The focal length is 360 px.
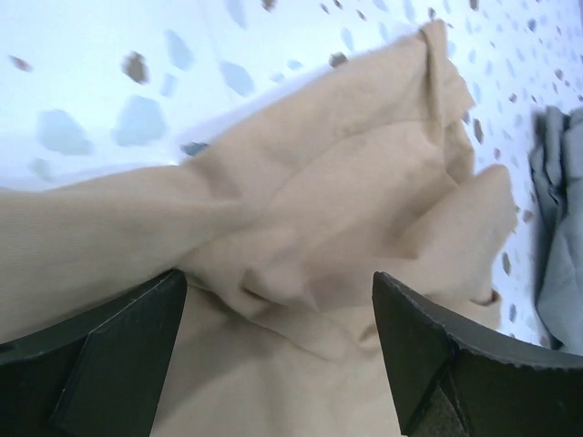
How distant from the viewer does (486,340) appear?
0.260ft

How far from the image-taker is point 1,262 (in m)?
0.100

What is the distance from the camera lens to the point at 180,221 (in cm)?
12.9

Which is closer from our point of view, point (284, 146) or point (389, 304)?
point (389, 304)

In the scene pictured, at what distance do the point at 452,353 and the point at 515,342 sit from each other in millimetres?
16

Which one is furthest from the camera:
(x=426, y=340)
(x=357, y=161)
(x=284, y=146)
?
(x=357, y=161)

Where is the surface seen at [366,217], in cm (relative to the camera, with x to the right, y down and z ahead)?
(3.9, -0.2, 20.1)

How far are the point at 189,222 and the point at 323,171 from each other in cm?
8.2

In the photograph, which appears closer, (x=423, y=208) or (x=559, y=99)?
(x=423, y=208)

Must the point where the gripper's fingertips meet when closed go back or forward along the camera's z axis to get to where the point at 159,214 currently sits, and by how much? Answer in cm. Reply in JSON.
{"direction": "back", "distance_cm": 2.5}

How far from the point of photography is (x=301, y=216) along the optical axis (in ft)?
0.574

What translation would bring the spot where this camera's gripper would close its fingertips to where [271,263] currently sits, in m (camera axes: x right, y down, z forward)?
(-0.004, -0.006, 0.009)

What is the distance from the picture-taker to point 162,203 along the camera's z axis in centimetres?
12.5

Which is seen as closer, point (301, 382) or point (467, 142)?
point (301, 382)

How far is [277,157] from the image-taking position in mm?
164

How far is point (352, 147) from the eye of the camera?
19.9cm

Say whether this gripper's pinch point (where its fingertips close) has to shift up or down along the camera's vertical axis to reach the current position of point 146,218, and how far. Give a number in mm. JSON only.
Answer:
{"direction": "up", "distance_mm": 25}

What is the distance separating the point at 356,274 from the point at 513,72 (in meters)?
0.290

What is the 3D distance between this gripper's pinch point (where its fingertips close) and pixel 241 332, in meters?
0.033

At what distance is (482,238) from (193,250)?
147 mm

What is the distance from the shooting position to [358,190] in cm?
19.8

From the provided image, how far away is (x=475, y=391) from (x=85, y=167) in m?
0.144

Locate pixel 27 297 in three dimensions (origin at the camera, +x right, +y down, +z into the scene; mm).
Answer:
(-83, 23, 108)

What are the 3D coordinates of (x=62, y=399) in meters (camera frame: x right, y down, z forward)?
(-0.047, 0.035, 0.070)

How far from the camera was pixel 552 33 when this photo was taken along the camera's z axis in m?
0.387

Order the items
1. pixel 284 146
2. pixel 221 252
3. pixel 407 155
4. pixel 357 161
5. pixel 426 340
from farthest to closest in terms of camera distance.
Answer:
pixel 407 155 → pixel 357 161 → pixel 284 146 → pixel 221 252 → pixel 426 340

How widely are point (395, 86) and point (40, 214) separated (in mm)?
185
